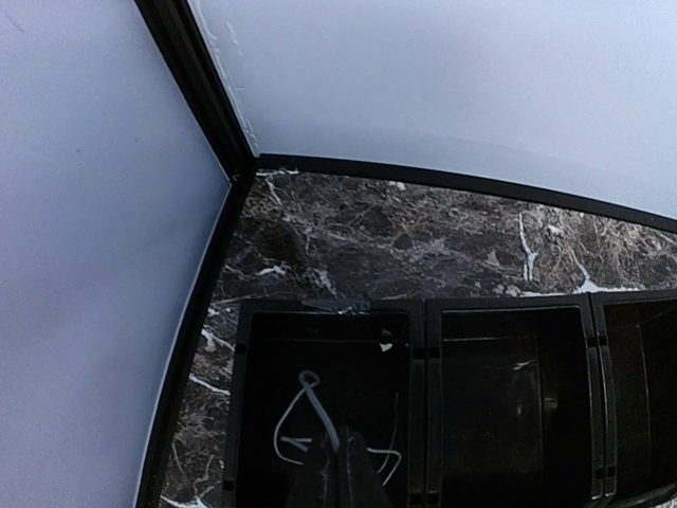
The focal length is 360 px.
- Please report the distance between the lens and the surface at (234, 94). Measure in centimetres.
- About 34.3cm from the camera.
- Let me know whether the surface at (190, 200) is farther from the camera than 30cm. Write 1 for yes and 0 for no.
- 1
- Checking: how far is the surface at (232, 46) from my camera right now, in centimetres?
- 28.5cm, roughly.
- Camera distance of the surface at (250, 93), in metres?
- About 0.338m from the camera.
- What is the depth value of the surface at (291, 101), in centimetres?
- 33.8cm, roughly.
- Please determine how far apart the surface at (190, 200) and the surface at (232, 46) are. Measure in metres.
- Best guess: 0.164m.
